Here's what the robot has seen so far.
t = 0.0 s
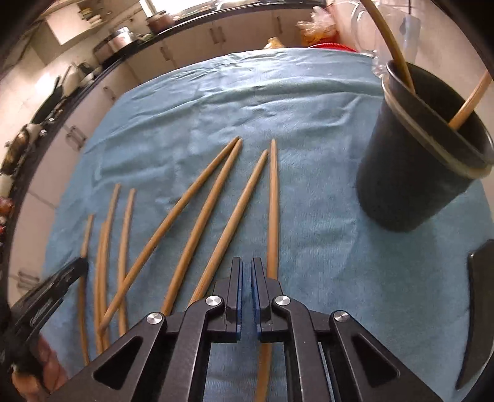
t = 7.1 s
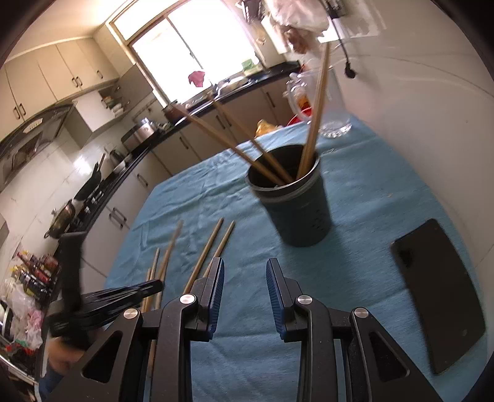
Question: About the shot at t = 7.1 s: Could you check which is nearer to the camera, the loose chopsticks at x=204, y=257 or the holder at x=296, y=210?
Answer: holder

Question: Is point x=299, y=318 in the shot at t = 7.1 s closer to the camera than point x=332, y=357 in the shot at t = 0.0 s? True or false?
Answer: False.

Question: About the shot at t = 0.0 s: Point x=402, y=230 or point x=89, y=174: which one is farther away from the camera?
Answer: point x=89, y=174

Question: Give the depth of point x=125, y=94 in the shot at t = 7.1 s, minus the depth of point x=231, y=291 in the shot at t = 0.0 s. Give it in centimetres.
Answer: 146.4

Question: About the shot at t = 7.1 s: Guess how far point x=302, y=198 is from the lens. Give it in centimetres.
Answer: 16.8

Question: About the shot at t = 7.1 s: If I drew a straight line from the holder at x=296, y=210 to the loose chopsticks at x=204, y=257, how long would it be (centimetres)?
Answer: 17.2

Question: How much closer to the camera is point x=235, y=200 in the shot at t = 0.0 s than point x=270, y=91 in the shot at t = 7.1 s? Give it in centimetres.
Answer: 99.8

